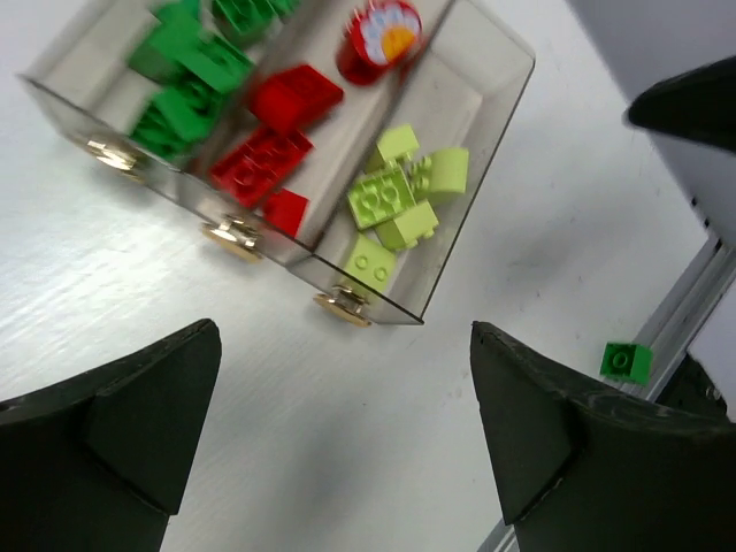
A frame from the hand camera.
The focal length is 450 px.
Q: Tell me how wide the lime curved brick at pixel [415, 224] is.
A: 2.4 centimeters
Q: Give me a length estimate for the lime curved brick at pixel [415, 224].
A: 4.2 centimeters
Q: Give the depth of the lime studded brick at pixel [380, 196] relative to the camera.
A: 31.4 centimeters
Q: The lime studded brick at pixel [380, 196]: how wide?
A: 4.6 centimeters
